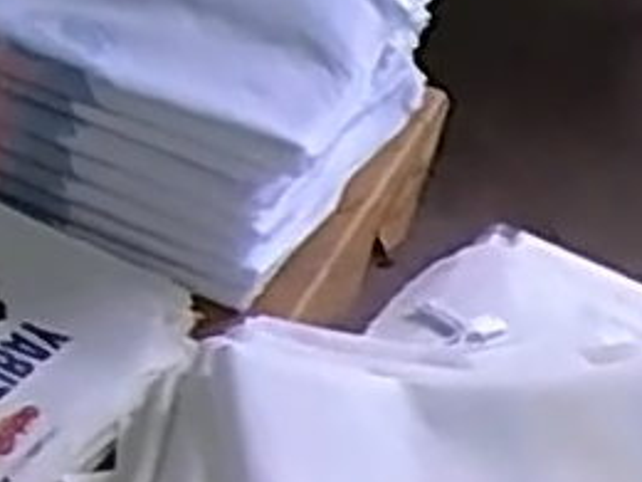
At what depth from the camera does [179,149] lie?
112.4 cm

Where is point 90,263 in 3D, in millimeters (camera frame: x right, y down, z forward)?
(-162, 16, 1096)

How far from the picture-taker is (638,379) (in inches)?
40.24

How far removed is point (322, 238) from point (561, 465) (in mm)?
316

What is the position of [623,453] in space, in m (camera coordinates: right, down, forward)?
(0.180, 0.127, 0.956)

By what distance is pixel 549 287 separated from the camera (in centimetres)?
130.7

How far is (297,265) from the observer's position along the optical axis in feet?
3.895

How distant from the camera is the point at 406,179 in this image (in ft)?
4.487

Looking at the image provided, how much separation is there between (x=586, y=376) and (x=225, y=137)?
29.7 centimetres

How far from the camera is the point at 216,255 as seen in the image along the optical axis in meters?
1.115

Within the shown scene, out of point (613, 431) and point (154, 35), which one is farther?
point (154, 35)

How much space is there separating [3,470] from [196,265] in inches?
9.97

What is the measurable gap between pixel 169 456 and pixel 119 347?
109mm

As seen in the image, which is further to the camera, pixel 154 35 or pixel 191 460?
pixel 154 35

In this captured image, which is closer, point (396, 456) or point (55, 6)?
point (396, 456)

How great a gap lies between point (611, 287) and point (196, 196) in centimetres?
39.4

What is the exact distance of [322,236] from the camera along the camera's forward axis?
3.918 feet

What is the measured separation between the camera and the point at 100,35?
1188mm

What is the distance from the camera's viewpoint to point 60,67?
3.677ft

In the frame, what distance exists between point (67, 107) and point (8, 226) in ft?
0.315

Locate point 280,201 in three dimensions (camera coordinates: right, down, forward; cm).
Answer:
(-2.9, -2.8, 110.4)
